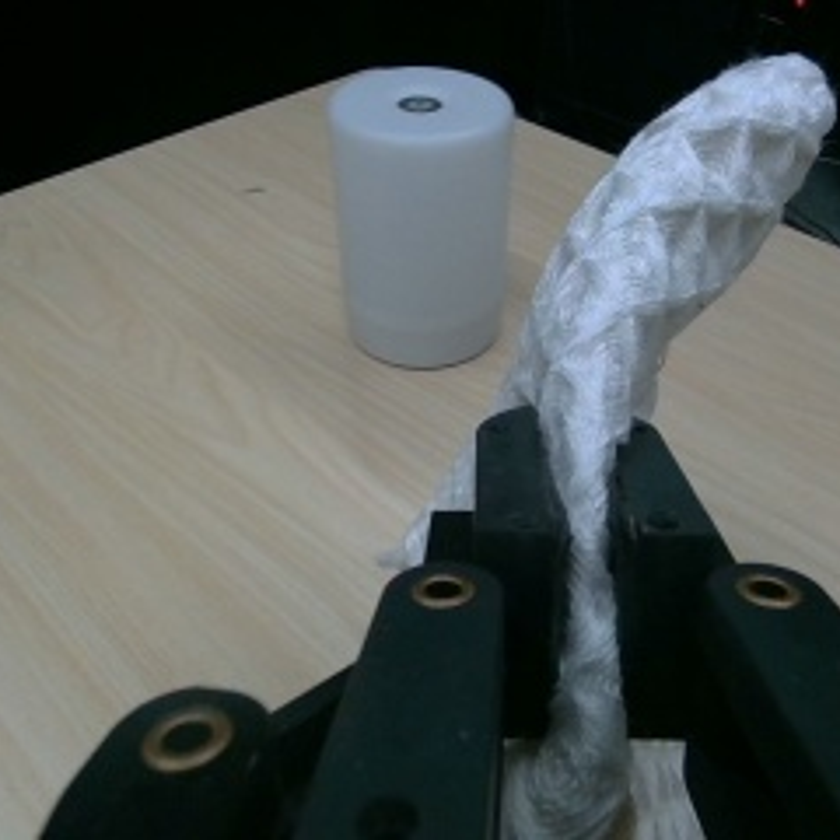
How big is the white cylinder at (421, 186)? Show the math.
True span ≈ 13.8 cm
Endpoints: (421, 68), (421, 365)
Span in the image = 365 − 68 = 297 px
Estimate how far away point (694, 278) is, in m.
0.111
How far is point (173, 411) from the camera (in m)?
0.358
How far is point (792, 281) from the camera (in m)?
0.457
